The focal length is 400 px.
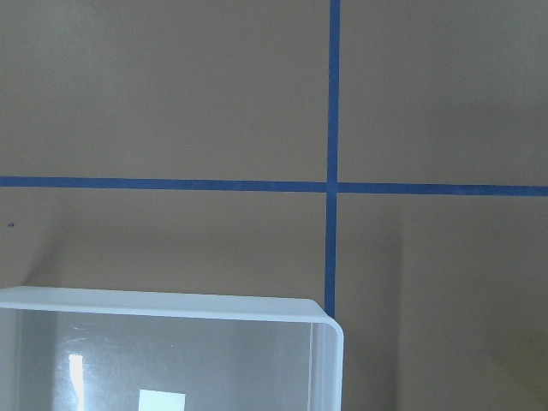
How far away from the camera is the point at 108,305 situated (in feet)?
1.028

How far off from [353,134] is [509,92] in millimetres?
153

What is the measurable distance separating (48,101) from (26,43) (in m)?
0.065

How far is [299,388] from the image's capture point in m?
0.383

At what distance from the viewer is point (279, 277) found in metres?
0.387

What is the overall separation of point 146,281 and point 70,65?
23.0 cm

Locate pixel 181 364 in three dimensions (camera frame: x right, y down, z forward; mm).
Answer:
(-91, 153, 388)

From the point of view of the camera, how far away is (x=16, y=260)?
15.71 inches

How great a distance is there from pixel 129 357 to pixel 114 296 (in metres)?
0.071

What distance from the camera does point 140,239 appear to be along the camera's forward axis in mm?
394

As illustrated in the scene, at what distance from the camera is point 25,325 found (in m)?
0.395

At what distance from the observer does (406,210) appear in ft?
1.255

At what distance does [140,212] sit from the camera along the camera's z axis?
394 mm

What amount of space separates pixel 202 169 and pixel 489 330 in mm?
315

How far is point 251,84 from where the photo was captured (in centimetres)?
39.2

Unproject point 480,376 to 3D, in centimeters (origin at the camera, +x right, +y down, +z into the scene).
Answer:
(19.5, 16.0, 37.6)

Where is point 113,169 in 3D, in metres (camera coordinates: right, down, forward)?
(-0.160, -0.038, 0.396)

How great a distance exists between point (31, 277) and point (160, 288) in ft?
0.433
